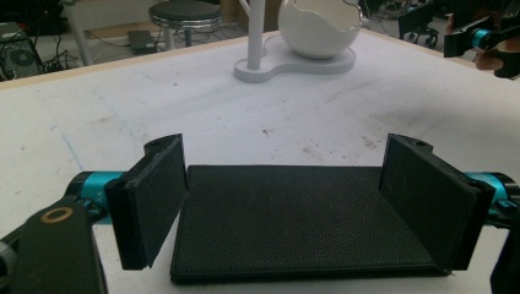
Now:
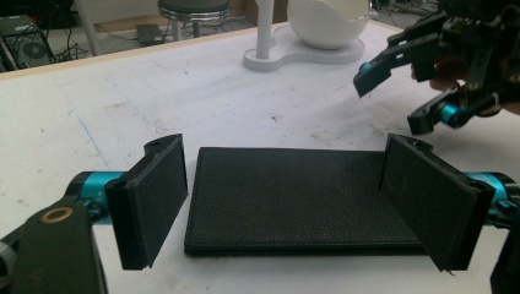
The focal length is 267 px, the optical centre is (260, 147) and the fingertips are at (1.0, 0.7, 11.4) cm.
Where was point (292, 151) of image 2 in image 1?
[284, 167]
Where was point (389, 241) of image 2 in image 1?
[384, 265]
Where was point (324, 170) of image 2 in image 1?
[316, 188]
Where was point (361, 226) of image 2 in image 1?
[355, 248]
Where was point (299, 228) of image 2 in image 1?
[291, 252]
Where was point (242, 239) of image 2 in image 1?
[231, 266]
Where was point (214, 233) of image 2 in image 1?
[201, 260]
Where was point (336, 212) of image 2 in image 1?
[329, 234]
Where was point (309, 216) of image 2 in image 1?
[301, 238]
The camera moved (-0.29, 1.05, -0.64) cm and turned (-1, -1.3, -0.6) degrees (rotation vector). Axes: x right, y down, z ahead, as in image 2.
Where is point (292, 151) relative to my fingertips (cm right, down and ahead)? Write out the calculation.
Match in image 1: (284, 167)
Lens distortion: small
Without the rotation = (284, 167) rotated by (1, 1.3, 0.6) degrees = (290, 163)
Parallax in y = 163 - 151 = 12 px
Pixels from centre = 163 - 147 = 16 px
Depth = (focal length × move down - pixels from centre × move ahead) / parallax = (267 × 1.05 - 16 × (-0.64)) / 12 = (280.35 - (-10.24)) / 12 = 290.59 / 12 = 24.2 cm
Right of the camera = (x - centre x) × depth / focal length = (292 - 260) × 24.2 / 267 = 2.9 cm
Down from the camera = (y - centre y) × depth / focal length = (151 - 147) × 24.2 / 267 = 0.4 cm
Offset = (right, down, depth) - fingertips = (2.9, 0.4, 24.2) - (1.0, 0.7, 11.4) = (1.9, -0.3, 12.8) cm
Between the fingers? no
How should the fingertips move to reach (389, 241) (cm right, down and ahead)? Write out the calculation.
Match in image 1: (384, 265)
Lens distortion: small
Without the rotation = (384, 265) rotated by (1, 1.3, 0.6) degrees = (389, 262)
Parallax in y = 262 - 241 = 21 px
Pixels from centre = 262 - 147 = 115 px
Depth = (focal length × move down - pixels from centre × move ahead) / parallax = (267 × 1.05 - 115 × (-0.64)) / 21 = (280.35 - (-73.6)) / 21 = 353.95 / 21 = 16.9 cm
Right of the camera ≈ 8.2 cm
Down from the camera ≈ 6.1 cm
Offset = (right, down, depth) - fingertips = (8.2, 6.1, 16.9) - (1.0, 0.7, 11.4) = (7.2, 5.4, 5.5) cm
Between the fingers? no
